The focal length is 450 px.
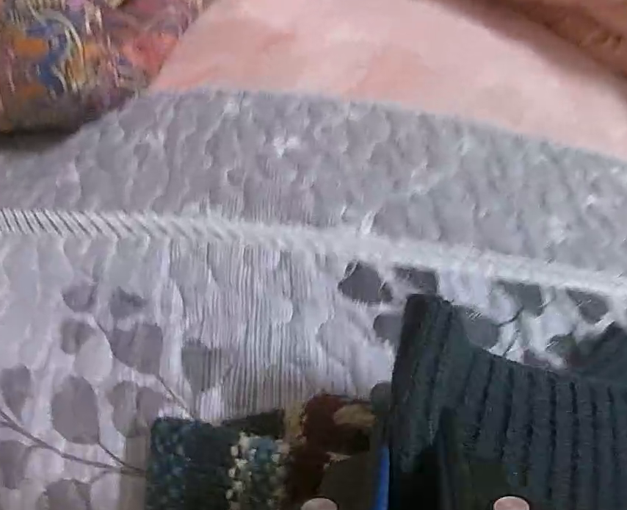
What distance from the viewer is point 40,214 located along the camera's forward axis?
0.23 metres

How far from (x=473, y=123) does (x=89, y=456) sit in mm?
323

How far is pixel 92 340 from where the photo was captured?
17.8 centimetres

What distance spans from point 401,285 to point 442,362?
8.4 cm

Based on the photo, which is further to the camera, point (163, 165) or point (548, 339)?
point (163, 165)

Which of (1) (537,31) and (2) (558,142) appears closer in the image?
(2) (558,142)

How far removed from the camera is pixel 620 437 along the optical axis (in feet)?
0.39

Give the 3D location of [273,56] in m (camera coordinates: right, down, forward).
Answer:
(-0.043, -0.178, 0.379)

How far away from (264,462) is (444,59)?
408mm

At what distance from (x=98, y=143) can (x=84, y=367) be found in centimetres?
16.6

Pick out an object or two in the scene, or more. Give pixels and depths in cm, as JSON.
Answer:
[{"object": "grey quilted bedspread", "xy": [191, 261], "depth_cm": 20.8}]

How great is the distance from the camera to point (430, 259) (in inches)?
8.49

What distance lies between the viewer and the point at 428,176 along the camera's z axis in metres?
0.26

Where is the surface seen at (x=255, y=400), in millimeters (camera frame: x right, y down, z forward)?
(-23, 54, 164)

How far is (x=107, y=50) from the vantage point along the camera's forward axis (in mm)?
255

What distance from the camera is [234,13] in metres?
0.47

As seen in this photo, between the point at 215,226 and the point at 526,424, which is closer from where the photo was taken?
the point at 526,424

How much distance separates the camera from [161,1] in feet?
1.19
